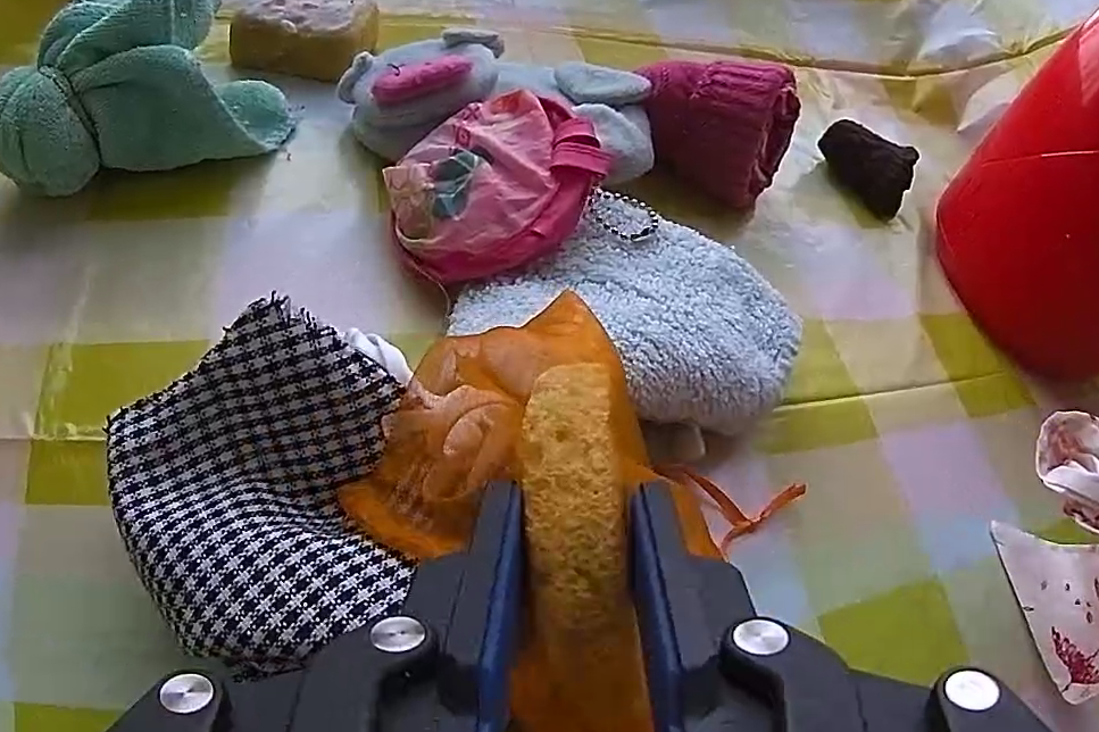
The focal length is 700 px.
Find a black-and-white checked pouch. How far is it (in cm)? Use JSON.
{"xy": [227, 466], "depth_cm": 12.9}
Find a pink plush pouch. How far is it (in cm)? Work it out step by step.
Location: (499, 184)
Opposite edges: (399, 243), (592, 130)
Span in pixels = √((592 − 399)² + (243 − 130)²) = 224 px
Actual span ≈ 7.3 cm
Depth = focal length × actual span ÷ span in pixels = 700 × 7.3 ÷ 224 = 22.8 cm
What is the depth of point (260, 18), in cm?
27.3
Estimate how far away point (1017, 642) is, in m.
0.19
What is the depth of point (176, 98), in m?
0.21
